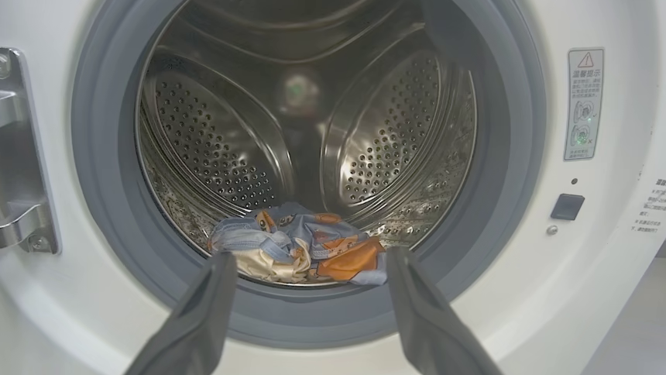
**Depth reading at the spot at (61, 190)? Report lengths in cm. Answer in JSON.**
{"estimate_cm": 24.1}

**How far is it from the spot at (575, 3) over to the spot at (95, 100)? Report lengths in cm. Answer in JSON.**
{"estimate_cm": 29.9}

**I want to know how far the spot at (537, 266) is from the camera. Report lengths in cm. Answer in JSON.**
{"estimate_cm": 32.4}

